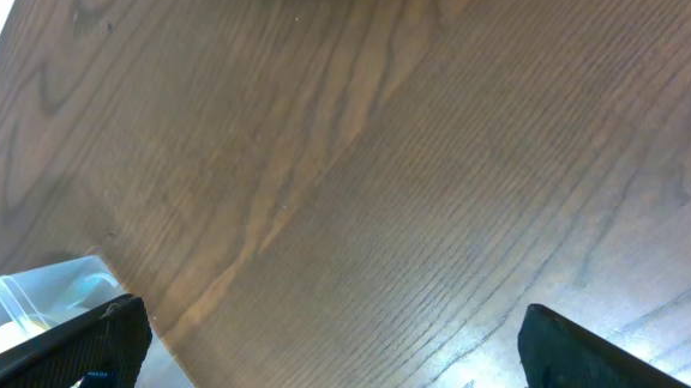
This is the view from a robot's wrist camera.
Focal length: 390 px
If you measured straight from the surface at x=227, y=353 to the surface at x=394, y=282 with a ruler, what would you get (inches)?
6.7 inches
Taking 30 inches as the threshold, is the surface at x=86, y=29 beyond it from the camera?
no
Find the distance between the surface at x=445, y=185 and the camera. (Unit: inches)
10.8 inches
